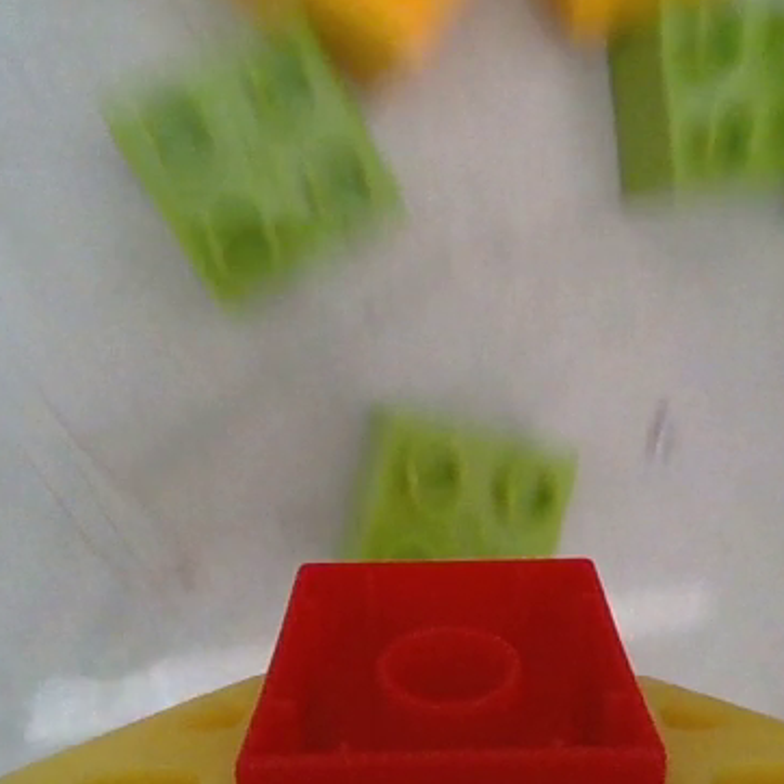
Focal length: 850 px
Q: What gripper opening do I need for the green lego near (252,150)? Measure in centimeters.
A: 3.1 centimeters
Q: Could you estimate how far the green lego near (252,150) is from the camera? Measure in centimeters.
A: 11.8 centimeters
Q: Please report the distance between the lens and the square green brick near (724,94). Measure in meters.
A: 0.135 meters
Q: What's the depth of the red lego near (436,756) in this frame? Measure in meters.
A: 0.060 meters
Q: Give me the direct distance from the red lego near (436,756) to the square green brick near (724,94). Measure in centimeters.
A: 11.5 centimeters
